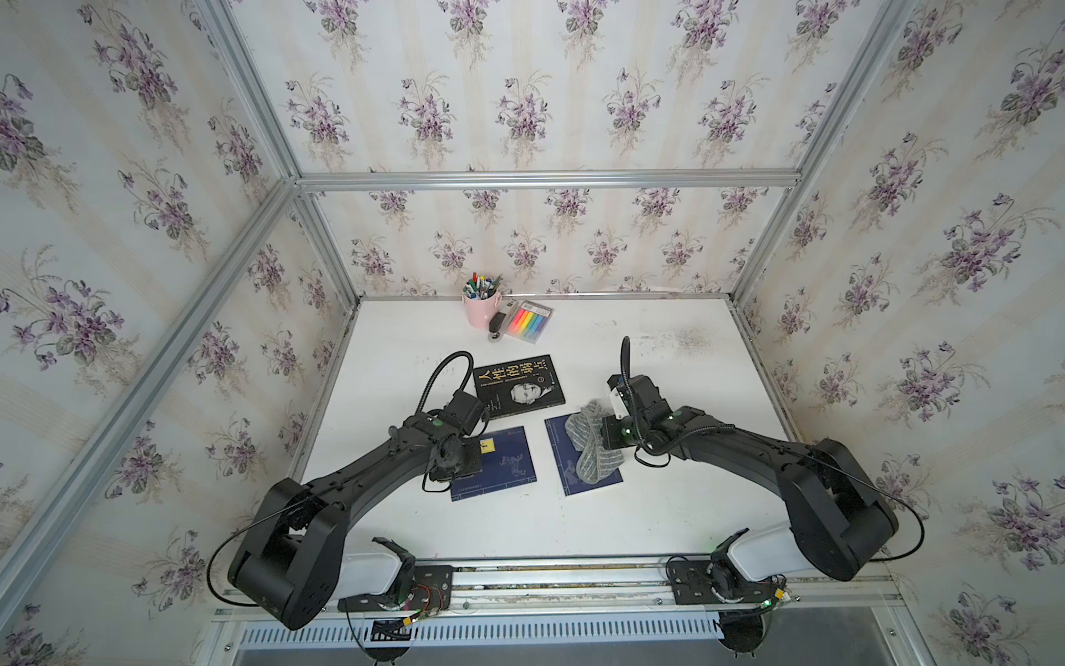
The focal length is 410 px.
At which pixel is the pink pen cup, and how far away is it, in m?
(480, 311), 1.127 m
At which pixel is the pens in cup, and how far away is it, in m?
(478, 287), 1.128 m
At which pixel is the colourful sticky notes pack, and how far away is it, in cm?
(528, 322), 116.5 cm
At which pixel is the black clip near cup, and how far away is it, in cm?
(494, 334), 112.7 cm
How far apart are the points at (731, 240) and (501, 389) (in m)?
0.76
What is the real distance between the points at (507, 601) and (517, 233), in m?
0.86
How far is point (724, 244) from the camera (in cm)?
114.5
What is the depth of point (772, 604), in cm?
71.1
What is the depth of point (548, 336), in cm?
115.4
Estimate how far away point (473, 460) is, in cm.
77.7
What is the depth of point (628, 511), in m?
0.85
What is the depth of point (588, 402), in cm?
99.5
